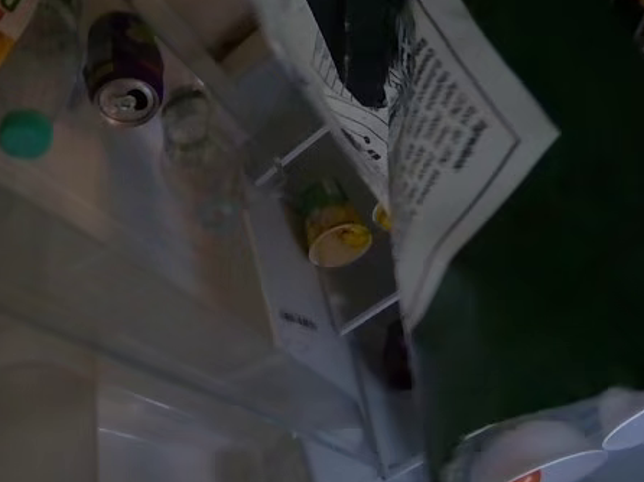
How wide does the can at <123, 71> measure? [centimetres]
6.4
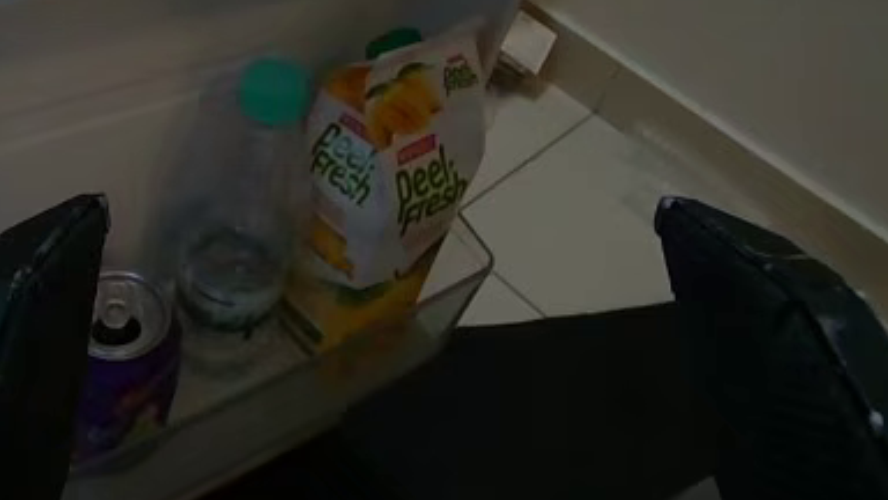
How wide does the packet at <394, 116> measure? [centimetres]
8.5
